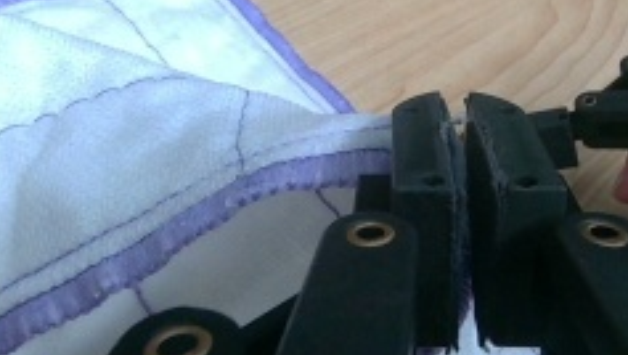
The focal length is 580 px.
### Depth reading at the spot at pixel (306, 70)?
21.7 centimeters

### Does the camera see the spot at pixel (359, 109) at a greater distance than the spot at pixel (115, 313)? Write 1 for yes and 0 for no.
1

### Depth reading at the spot at pixel (369, 43)?
23.7 centimeters

### Tell me if the spot at pixel (512, 284) is farther away than the spot at pixel (621, 123). Write 1 for yes and 0 for no.
0

